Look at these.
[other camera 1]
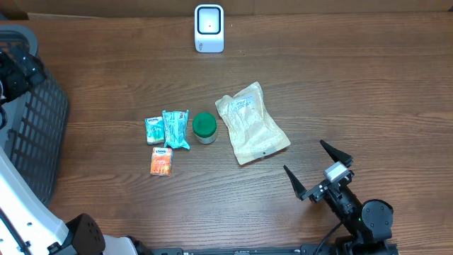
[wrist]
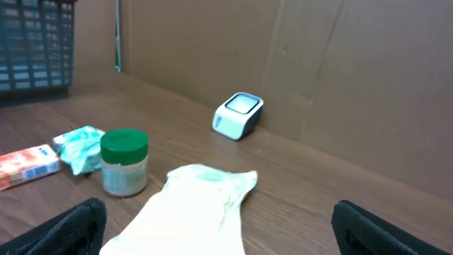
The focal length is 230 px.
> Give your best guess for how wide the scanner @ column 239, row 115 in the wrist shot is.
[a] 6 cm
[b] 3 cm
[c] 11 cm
c
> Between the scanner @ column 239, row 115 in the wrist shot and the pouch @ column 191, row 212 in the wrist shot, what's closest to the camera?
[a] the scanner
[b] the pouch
b
